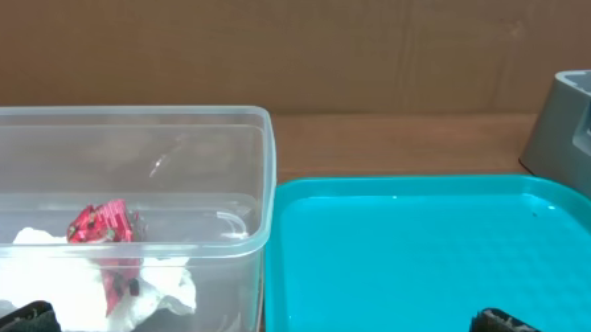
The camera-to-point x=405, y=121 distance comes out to 24.0 inches.
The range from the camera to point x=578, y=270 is 13.9 inches.
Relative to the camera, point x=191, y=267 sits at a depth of 8.5 inches.
